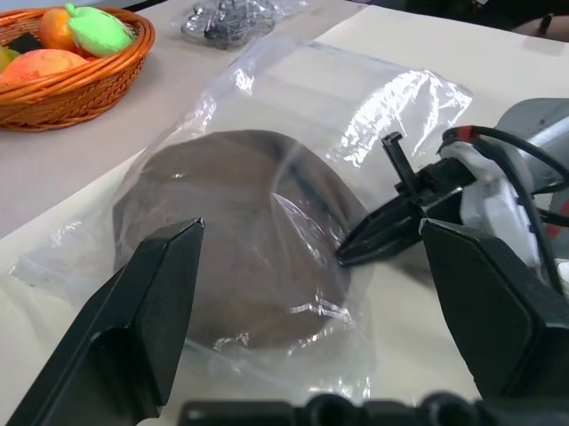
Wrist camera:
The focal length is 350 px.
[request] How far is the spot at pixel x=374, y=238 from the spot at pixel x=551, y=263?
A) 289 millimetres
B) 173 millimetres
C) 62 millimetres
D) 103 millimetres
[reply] D)
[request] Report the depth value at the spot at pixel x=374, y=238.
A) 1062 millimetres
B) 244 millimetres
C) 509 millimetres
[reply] B)
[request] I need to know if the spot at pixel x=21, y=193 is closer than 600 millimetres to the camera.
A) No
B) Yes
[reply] B)
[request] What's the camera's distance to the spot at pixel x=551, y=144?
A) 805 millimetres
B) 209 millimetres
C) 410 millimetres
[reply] B)
